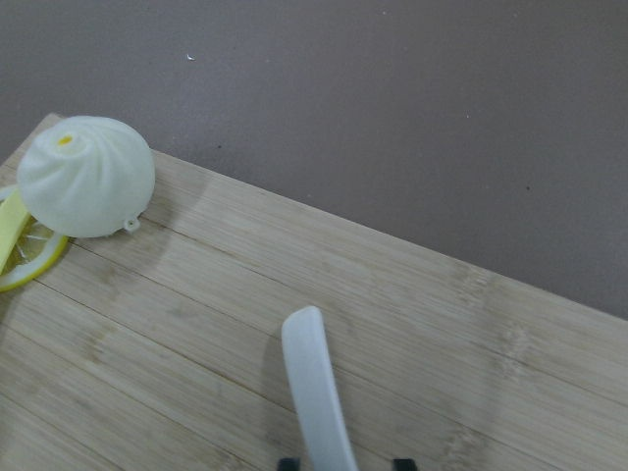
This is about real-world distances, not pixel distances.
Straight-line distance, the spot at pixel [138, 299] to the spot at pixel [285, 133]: 12.0 centimetres.
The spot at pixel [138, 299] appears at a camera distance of 20.0 centimetres.
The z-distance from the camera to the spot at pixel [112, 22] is 32.2 centimetres.
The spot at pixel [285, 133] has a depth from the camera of 25.9 centimetres.
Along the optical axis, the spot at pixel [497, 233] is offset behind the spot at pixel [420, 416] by 5.0 centimetres.
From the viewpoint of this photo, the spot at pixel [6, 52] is 31.6 centimetres away.
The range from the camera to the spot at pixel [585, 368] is 17.2 centimetres.
